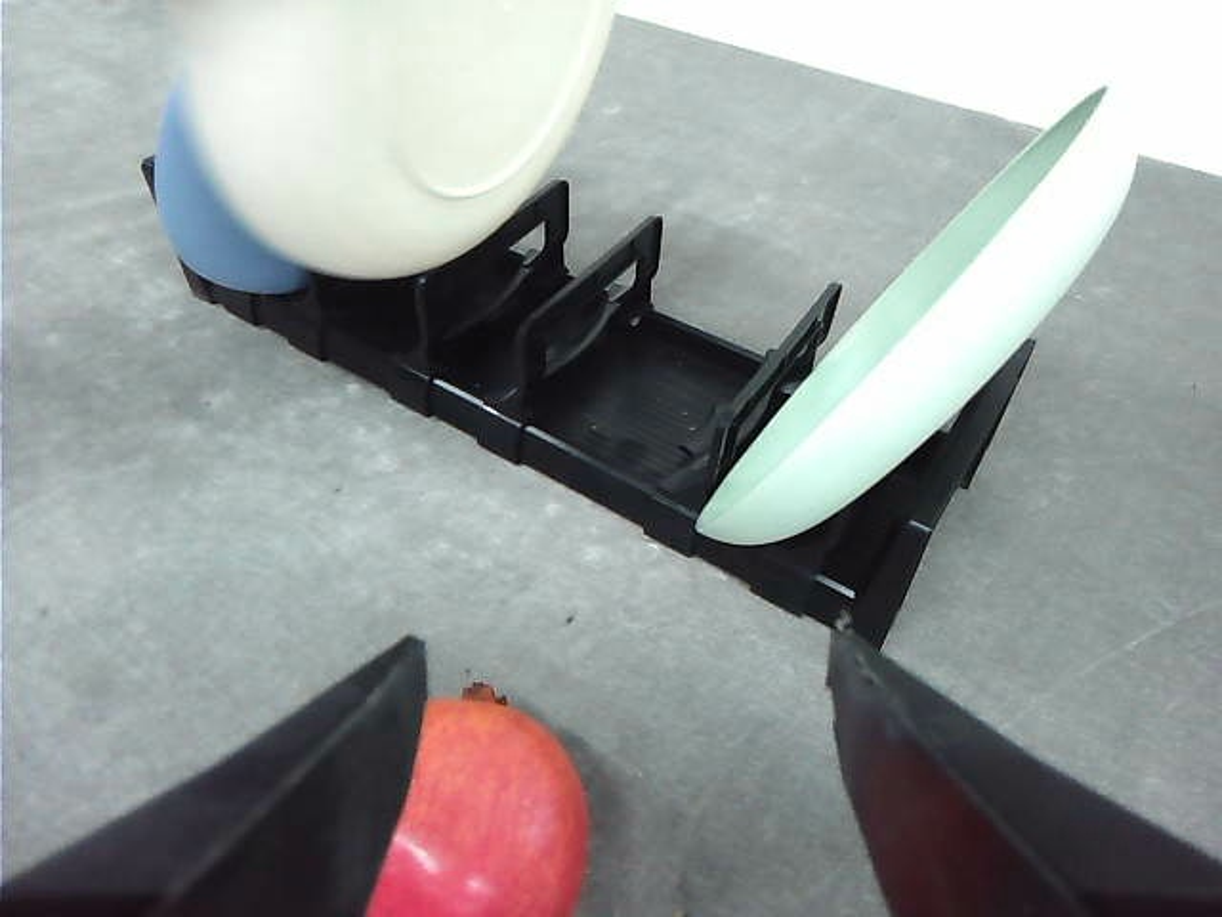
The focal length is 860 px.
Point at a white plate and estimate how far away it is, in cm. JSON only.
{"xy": [375, 132], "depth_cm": 27.8}
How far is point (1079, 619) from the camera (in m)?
0.35
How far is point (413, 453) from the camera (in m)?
0.40
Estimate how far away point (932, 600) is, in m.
0.35
